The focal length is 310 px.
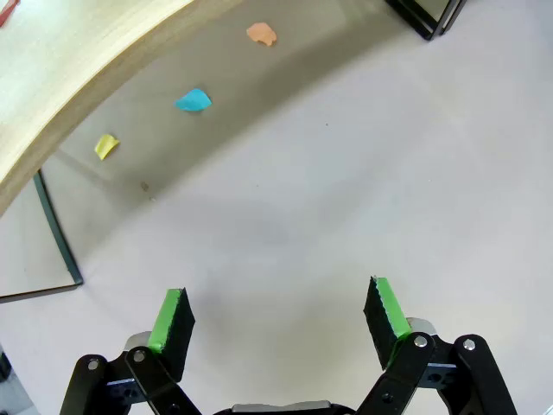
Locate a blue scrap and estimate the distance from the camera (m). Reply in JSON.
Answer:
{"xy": [192, 101], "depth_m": 0.256}

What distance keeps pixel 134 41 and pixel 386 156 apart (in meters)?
0.200

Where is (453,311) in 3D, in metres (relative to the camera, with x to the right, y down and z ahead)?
(0.145, 0.082, 0.220)

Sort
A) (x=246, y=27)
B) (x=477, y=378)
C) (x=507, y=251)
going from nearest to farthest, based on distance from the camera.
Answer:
(x=477, y=378) < (x=507, y=251) < (x=246, y=27)

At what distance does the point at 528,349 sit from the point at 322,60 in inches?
12.98

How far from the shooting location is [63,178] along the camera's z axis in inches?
10.55

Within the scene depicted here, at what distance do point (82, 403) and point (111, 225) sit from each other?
0.217 meters

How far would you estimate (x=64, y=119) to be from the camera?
0.095 m

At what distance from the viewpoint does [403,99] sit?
0.236 m

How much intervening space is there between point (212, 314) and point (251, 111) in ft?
0.551

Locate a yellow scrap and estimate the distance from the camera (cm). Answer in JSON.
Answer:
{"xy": [106, 145], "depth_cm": 26.2}

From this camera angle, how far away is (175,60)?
0.262 m

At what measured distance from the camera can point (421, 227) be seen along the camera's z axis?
0.747 ft

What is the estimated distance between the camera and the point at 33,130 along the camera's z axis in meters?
0.091

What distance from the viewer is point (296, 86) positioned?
0.246 metres

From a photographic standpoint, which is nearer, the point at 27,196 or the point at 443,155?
the point at 443,155

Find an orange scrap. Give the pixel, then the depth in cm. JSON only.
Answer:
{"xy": [260, 33], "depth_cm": 25.4}

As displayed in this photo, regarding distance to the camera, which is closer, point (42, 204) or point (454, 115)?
point (454, 115)

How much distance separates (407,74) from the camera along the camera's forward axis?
0.776 ft

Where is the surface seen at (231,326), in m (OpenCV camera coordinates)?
(-0.036, 0.092, 0.239)
